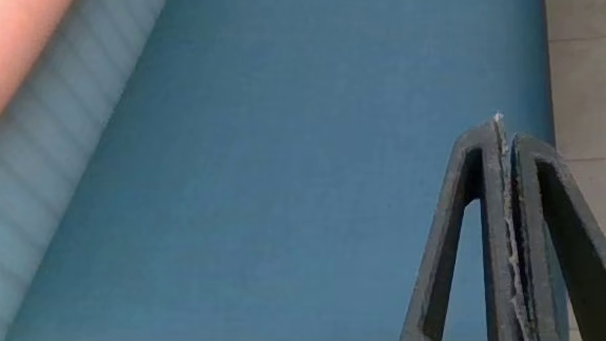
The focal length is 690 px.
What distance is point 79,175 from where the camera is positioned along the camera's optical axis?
80.2cm

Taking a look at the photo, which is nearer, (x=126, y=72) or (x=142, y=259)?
(x=142, y=259)

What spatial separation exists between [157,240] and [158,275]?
0.132ft

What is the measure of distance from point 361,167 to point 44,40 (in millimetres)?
324

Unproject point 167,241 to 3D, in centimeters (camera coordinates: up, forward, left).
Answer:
(-6.8, 69.3, 12.5)

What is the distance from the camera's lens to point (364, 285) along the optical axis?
0.599m

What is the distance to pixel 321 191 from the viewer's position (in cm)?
67.6

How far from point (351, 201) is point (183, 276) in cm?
16.8

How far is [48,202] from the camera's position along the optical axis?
0.761 metres

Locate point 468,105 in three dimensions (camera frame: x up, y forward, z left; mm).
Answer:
(67, 686, -170)

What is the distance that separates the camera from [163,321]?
0.636 meters

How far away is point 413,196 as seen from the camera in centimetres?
63.8

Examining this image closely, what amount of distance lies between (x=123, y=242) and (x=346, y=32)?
33.8 centimetres

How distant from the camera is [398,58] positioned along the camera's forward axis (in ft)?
2.490

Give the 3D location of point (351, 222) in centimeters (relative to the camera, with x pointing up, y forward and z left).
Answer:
(-4.9, 64.3, -4.8)

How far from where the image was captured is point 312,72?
78.3 centimetres

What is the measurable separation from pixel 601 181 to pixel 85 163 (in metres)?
0.790

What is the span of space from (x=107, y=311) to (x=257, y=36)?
36.7 centimetres

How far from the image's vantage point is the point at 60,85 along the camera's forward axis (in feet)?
2.595
